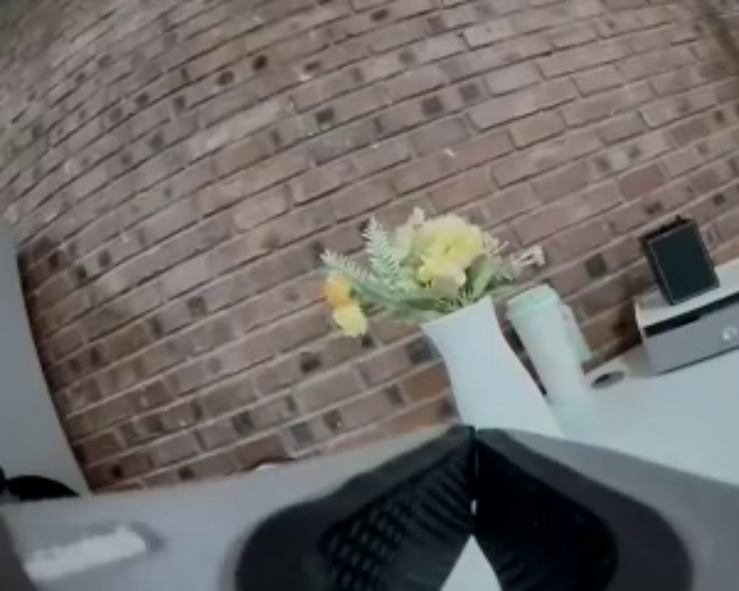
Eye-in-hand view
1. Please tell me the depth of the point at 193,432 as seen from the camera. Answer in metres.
0.765 metres
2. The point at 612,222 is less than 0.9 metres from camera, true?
yes
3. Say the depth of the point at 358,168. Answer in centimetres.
69.9 centimetres
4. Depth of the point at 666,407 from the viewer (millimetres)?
388 millimetres
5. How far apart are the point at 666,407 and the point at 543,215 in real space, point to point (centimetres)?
41.1 centimetres
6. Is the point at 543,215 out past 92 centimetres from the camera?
no
